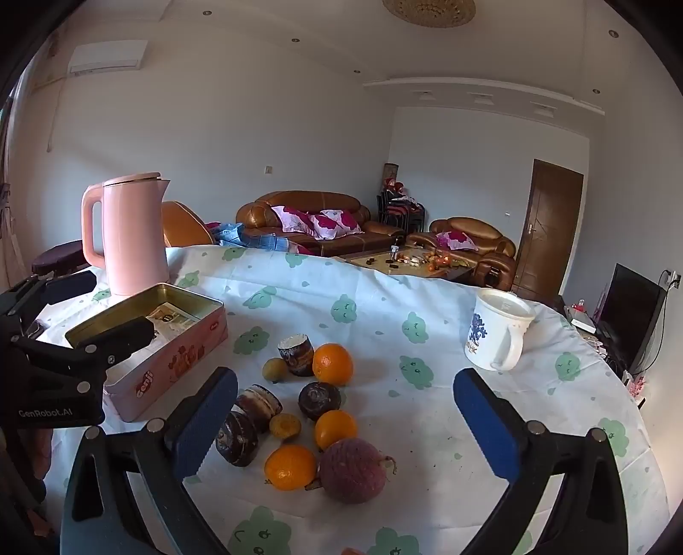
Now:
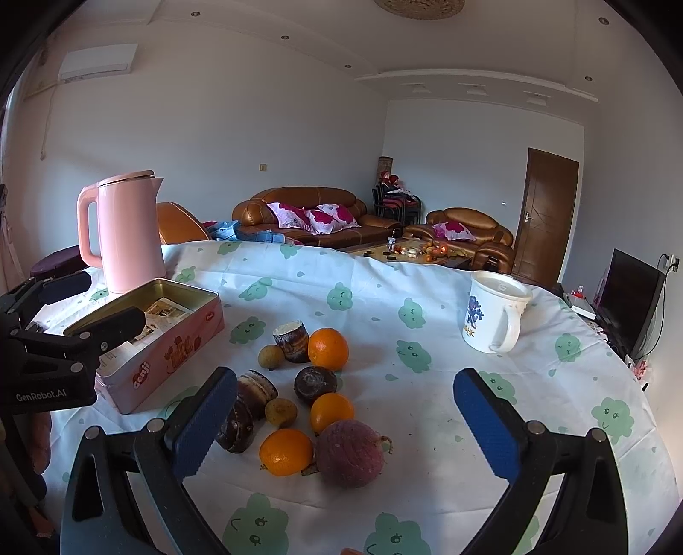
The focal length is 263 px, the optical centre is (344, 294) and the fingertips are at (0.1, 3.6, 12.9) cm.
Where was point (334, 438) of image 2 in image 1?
[339, 457]
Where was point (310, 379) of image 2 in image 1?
[314, 395]
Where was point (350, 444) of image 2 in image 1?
[354, 463]
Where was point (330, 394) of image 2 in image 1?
[334, 411]
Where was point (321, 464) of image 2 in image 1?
[324, 480]
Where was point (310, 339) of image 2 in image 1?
[315, 354]
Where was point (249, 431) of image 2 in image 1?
[253, 446]
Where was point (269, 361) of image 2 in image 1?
[273, 374]
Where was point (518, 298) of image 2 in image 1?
[522, 317]
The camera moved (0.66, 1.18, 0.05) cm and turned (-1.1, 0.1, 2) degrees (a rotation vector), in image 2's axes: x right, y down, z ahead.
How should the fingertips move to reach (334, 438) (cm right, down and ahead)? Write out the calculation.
Same point in image 1: (339, 457)
Lens distortion: too large to triangulate
Depth: about 15.2 cm
Right of the camera: about -0.7 cm
Down from the camera: about 9.4 cm
Offset = (right, down, depth) - fingertips = (-0.7, 9.4, 15.2) - (0.1, 3.6, 12.9) = (-0.8, 5.8, 2.3) cm
Would the fingertips close on that exact spot? no
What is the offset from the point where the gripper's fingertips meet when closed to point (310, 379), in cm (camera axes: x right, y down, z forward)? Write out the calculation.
Same point in image 1: (314, 395)
Lens distortion: too large to triangulate
Depth: about 23.4 cm
Right of the camera: about -3.2 cm
Down from the camera: about 8.0 cm
Offset = (right, down, depth) - fingertips = (-3.2, 8.0, 23.4) - (0.1, 3.6, 12.9) = (-3.3, 4.4, 10.5) cm
Would the fingertips close on that exact spot? no
